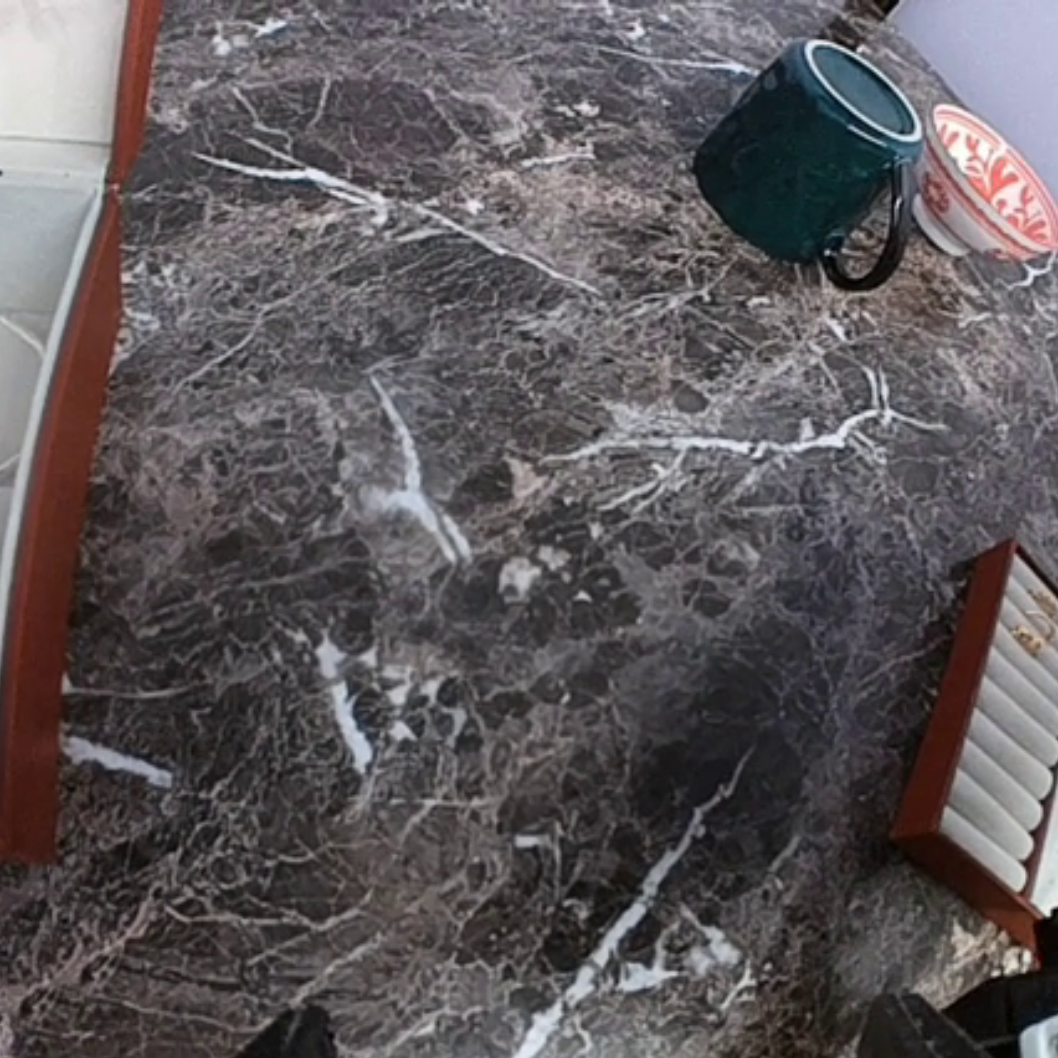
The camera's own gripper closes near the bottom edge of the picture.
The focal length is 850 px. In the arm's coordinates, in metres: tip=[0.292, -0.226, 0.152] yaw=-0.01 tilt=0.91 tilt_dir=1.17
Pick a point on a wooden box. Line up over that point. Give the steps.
Wooden box: pixel (1056, 793)
Spot straight below the gripper: (374, 985)
Gap right in the picture ≈ 0.269 m
Gap up in the picture ≈ 0.060 m
Picture right, in the arm's axes = (cos(yaw), sin(yaw)) = (cos(-0.01), sin(-0.01)) = (1.000, -0.010)
Picture up, in the arm's axes = (-sin(yaw), cos(yaw)) = (0.010, 1.000)
Move = gap right × picture right + gap up × picture up = 0.269 × (1.000, -0.010) + 0.060 × (0.010, 1.000) = (0.270, 0.057) m
Goal = tip + move = (0.292, -0.226) + (0.270, 0.057) = (0.562, -0.169) m
Distance to move = √(0.270² + 0.057²) = 0.276 m
Lined up before moving (within 0.02 m)? 0.276 ≥ 0.02, so no
